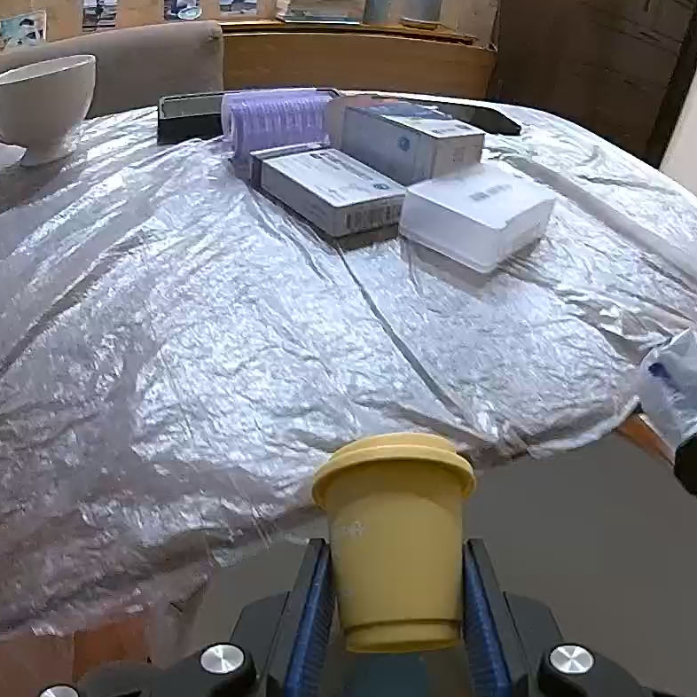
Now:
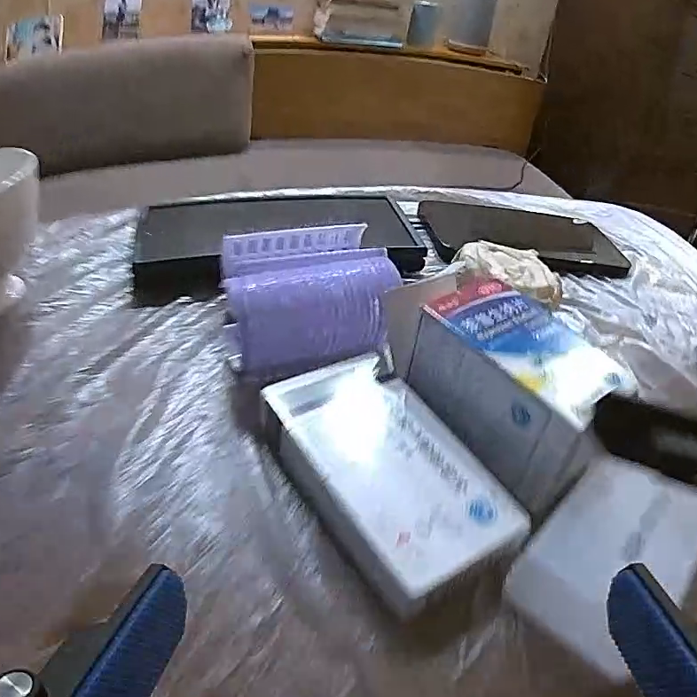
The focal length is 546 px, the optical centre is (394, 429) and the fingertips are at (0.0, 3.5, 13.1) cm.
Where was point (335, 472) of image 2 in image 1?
[291, 173]
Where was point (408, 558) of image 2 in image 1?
[334, 198]
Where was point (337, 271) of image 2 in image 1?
[296, 99]
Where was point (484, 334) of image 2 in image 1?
[382, 111]
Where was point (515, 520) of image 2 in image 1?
[402, 190]
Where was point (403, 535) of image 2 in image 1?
[331, 190]
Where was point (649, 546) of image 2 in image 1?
[490, 198]
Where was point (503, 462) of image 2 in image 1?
[397, 174]
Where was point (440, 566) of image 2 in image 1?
[353, 200]
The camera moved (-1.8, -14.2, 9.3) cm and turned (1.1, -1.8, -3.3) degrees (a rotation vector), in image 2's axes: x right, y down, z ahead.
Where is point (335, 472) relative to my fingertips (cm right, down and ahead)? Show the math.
Match in image 1: (291, 173)
Lens distortion: too large to triangulate
Estimated depth ~ 16.7 cm
Right of the camera = (x - centre x) * depth / focal length = (335 - 394) * 16.7 / 546 = -1.8 cm
Down from the camera = (y - centre y) * depth / focal length = (472 - 429) * 16.7 / 546 = 1.3 cm
Offset = (right, down, depth) - fingertips = (-1.8, 1.3, 16.7) - (0.0, 3.5, 13.1) = (-1.8, -2.2, 3.6) cm
Would closing now pinch that exact spot? no
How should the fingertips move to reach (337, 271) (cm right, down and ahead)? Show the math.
Match in image 1: (296, 99)
Lens distortion: too large to triangulate
Estimated depth ~ 20.4 cm
Right of the camera ~ -2.2 cm
Down from the camera ~ -6.1 cm
Offset = (right, down, depth) - fingertips = (-2.2, -6.1, 20.4) - (0.0, 3.5, 13.1) = (-2.2, -9.6, 7.3) cm
Would closing now pinch that exact spot? no
